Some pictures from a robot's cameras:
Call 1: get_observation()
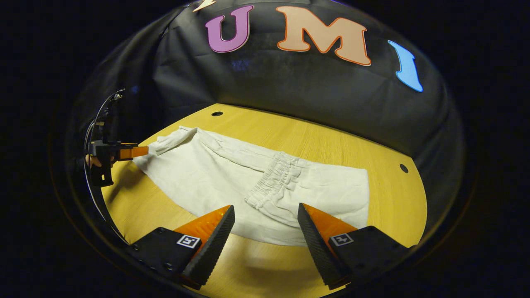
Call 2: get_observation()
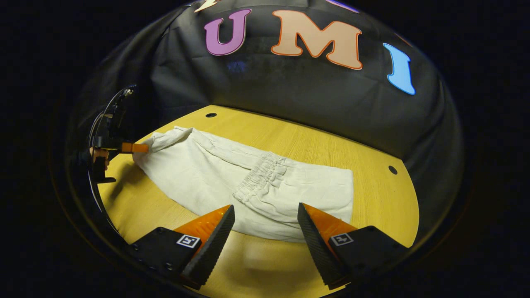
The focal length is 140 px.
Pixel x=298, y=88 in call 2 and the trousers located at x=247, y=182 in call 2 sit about 441 mm from each other.
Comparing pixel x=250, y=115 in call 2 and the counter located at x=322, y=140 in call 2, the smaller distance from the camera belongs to the counter located at x=322, y=140 in call 2.
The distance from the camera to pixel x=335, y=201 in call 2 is 228 mm.
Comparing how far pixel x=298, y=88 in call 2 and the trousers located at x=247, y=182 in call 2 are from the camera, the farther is pixel x=298, y=88 in call 2.
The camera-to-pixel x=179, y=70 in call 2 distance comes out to 482 mm.
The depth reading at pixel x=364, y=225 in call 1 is 160 mm.
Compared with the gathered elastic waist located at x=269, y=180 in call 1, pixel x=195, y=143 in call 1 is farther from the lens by 138 mm.
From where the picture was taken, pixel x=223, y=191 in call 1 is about 246 mm away.
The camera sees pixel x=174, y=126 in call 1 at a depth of 515 mm.
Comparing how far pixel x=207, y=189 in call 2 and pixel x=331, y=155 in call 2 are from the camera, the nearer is pixel x=207, y=189 in call 2.
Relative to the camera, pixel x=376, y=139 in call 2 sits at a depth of 446 mm.
